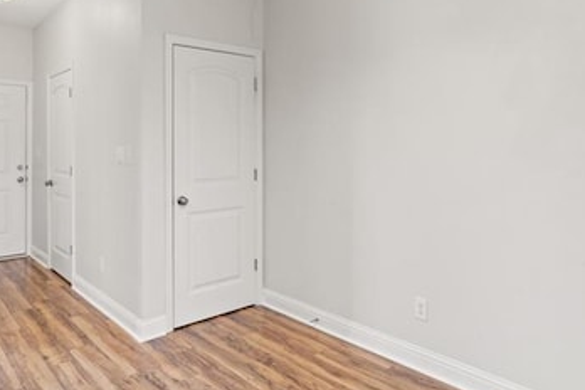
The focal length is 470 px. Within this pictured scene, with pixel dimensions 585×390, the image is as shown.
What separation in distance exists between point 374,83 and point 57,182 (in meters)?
3.51

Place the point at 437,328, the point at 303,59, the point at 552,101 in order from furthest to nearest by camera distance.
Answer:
the point at 303,59, the point at 437,328, the point at 552,101

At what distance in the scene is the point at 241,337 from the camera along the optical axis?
3.38 meters

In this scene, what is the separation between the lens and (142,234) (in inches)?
130

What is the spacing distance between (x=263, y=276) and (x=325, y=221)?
91cm

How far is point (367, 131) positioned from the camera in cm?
300

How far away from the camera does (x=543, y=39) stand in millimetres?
2143

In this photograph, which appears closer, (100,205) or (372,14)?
(372,14)

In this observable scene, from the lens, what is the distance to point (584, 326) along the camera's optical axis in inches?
85.2

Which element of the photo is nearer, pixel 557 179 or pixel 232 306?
pixel 557 179

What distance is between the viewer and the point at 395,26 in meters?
2.75

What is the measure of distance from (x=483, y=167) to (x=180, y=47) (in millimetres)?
2226

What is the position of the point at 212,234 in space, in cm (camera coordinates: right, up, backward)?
(-60, -29, -366)

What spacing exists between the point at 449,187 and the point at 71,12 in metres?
3.80

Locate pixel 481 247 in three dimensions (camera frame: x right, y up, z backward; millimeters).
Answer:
(1013, -274, -2499)

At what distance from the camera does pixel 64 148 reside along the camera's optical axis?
15.2ft

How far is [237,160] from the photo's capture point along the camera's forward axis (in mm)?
3744

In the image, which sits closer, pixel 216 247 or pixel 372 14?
pixel 372 14

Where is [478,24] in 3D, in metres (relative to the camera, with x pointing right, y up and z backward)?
(0.99, 0.91, -2.37)

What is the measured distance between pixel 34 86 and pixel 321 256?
416 centimetres

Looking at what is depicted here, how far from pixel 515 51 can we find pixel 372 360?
1986 millimetres

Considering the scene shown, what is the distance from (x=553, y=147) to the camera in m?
2.17

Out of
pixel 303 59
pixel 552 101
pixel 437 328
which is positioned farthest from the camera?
pixel 303 59
